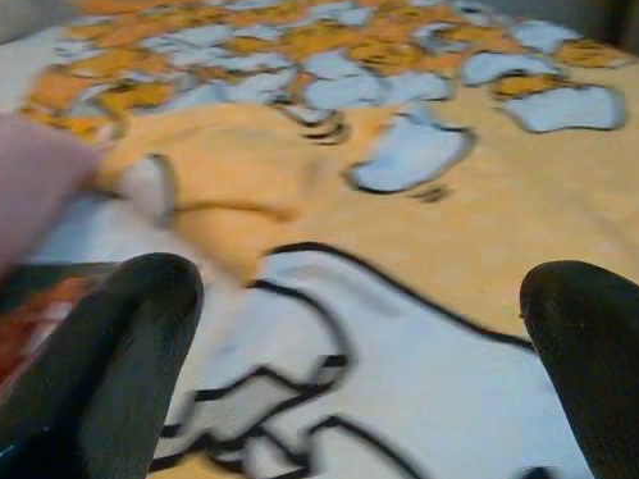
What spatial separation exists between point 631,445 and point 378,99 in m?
0.59

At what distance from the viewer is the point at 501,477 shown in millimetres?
202

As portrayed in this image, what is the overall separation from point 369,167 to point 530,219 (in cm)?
12.7

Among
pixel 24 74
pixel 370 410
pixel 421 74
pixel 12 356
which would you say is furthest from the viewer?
pixel 24 74

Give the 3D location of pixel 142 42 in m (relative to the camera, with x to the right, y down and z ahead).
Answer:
(-0.314, -0.350, 0.923)

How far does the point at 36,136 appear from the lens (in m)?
0.41

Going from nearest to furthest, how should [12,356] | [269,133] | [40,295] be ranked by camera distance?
[12,356], [40,295], [269,133]

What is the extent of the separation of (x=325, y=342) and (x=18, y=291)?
236 millimetres

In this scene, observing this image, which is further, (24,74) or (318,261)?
(24,74)

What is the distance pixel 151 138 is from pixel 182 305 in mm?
415

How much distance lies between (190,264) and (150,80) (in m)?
0.72

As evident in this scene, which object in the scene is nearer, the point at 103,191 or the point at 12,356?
the point at 12,356

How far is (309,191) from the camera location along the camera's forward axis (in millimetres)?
373

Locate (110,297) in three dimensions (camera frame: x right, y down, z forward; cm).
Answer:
(-3.1, 0.9, 7.8)

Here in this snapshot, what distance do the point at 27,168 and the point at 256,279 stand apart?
0.21 meters

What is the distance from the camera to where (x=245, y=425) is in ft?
0.82

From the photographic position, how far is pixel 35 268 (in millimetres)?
386

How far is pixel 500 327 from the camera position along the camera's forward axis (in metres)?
0.25

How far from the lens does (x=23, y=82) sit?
806 mm

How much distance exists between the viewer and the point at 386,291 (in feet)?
0.92

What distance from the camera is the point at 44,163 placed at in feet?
1.34

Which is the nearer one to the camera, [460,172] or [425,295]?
[425,295]

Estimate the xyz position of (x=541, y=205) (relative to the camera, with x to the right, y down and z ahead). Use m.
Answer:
(0.132, -0.020, 0.310)
